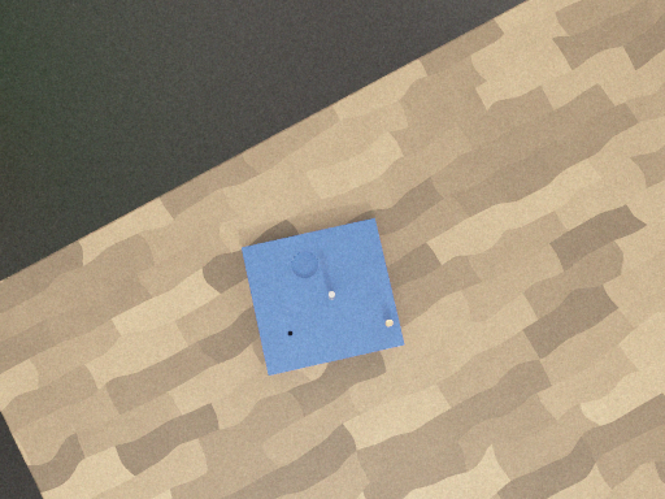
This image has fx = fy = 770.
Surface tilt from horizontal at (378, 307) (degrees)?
0
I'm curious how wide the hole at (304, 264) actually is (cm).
2.6
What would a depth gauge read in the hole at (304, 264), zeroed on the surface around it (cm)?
0.5
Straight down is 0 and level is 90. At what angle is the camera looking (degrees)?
7
